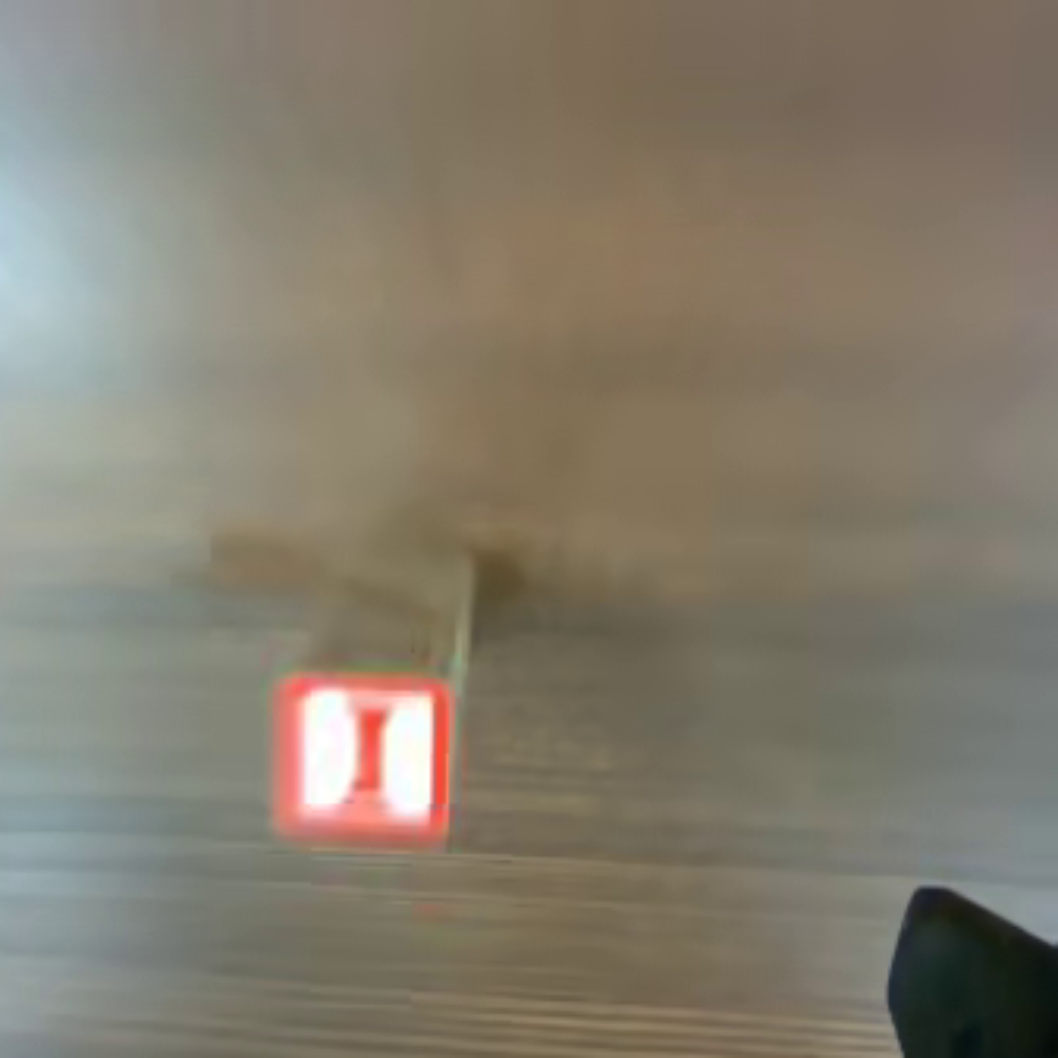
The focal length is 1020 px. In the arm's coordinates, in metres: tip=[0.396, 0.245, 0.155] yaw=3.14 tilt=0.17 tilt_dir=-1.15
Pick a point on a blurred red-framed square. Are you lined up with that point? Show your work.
Blurred red-framed square: at (362, 758)
Where the gripper would land: (455, 514)
Error right in the picture ≈ -0.015 m
Error up in the picture ≈ -0.028 m
Picture right, in the arm's axes = (cos(yaw), sin(yaw)) = (cos(3.14), sin(3.14)) = (-1.000, 0.002)
Picture up, in the arm's axes = (-sin(yaw), cos(yaw)) = (-0.002, -1.000)
Move = error right × picture right + error up × picture up = -0.015 × (-1.000, 0.002) + (-0.028) × (-0.002, -1.000) = (0.015, 0.028) m
New position = tip + move = (0.396, 0.245) + (0.015, 0.028) = (0.411, 0.273) m
Length of the move = √(0.015² + 0.028²) = 0.032 m
Lined up (within 0.02 m)? 0.032 ≥ 0.02, so no
